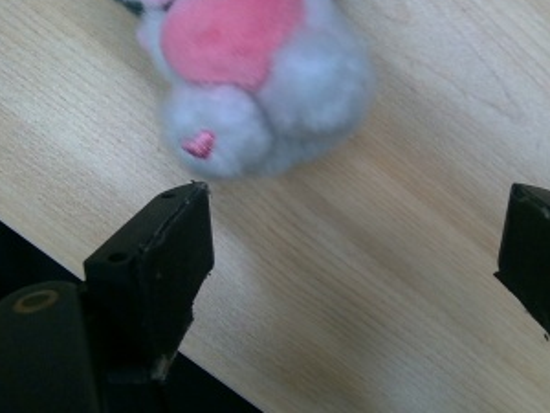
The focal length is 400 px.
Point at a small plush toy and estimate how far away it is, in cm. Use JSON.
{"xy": [250, 41], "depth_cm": 7.6}
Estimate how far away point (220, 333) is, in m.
0.14
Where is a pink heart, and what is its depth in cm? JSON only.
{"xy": [231, 22], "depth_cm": 7.5}
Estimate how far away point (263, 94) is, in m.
0.08
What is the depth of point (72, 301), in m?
0.06
